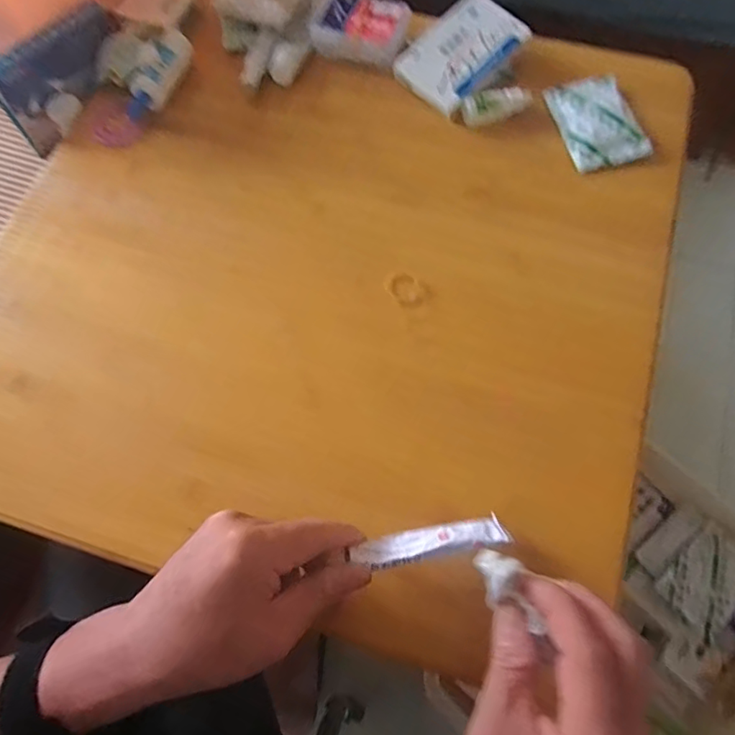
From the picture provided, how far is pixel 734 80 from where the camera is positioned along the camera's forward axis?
1.170m

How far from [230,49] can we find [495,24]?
0.865 ft

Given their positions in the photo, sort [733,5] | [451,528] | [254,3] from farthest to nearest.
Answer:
[733,5] > [254,3] > [451,528]

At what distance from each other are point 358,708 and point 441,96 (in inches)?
31.99

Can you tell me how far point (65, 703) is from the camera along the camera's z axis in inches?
9.89

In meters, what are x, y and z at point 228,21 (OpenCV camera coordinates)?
(-0.139, -0.343, 0.552)

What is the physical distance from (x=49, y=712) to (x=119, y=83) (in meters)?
0.511

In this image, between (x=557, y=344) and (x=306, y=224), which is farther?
(x=306, y=224)

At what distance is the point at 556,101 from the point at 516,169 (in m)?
0.087

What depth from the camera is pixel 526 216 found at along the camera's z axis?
0.474 metres

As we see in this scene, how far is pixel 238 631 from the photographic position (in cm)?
26.3

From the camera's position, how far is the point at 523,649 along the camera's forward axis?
271mm

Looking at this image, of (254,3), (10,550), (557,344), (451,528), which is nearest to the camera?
(451,528)

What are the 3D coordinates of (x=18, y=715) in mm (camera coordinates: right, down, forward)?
(-190, 190, 277)

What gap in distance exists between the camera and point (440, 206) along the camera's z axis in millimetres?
478

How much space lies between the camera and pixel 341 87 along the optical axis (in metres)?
0.531

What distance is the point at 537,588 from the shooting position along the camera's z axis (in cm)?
27.8

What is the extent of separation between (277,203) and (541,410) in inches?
11.43

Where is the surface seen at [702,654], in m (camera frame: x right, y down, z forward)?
(0.342, 0.294, 0.522)

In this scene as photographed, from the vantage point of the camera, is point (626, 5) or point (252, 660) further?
point (626, 5)

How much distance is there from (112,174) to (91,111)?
7.8cm

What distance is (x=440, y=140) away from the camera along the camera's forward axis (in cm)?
50.3

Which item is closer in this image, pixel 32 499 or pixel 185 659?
pixel 185 659
